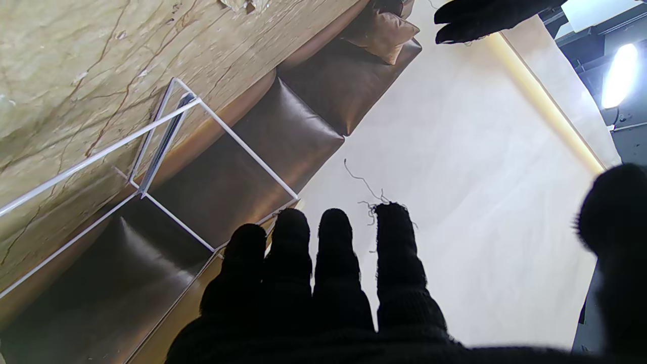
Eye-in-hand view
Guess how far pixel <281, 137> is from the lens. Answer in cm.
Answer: 56.3
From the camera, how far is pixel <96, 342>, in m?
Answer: 0.387
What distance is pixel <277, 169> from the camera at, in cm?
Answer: 54.2
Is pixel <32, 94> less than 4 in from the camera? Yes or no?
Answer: no
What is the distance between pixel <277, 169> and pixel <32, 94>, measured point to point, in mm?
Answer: 398
